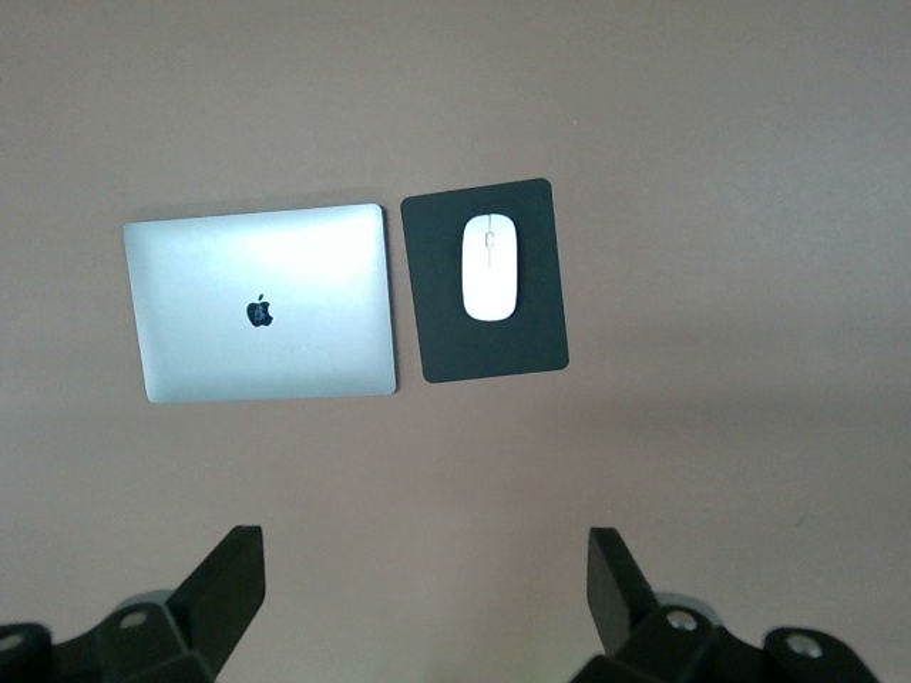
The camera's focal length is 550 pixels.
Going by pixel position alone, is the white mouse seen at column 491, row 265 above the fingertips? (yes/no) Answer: Yes.
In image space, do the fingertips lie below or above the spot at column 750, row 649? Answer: Above.
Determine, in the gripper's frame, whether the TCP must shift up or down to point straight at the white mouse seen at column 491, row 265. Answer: Up.
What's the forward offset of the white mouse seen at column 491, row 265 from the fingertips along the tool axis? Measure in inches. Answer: About 17.0 inches.
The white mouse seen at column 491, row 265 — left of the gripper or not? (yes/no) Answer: No.
